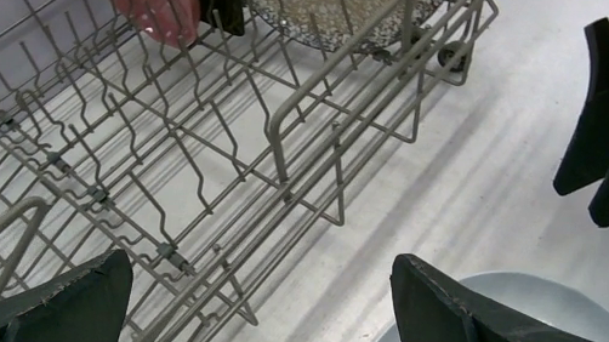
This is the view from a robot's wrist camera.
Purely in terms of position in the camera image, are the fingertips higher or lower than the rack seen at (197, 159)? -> lower
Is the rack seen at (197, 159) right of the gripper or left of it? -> left
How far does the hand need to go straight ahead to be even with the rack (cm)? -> about 27.7 cm
